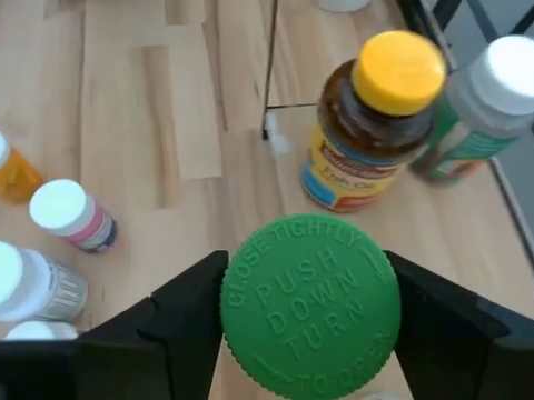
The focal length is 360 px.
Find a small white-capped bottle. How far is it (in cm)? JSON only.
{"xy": [33, 329], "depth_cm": 23.0}
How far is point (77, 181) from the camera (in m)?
0.34
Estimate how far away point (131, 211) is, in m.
0.34
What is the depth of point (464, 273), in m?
0.29
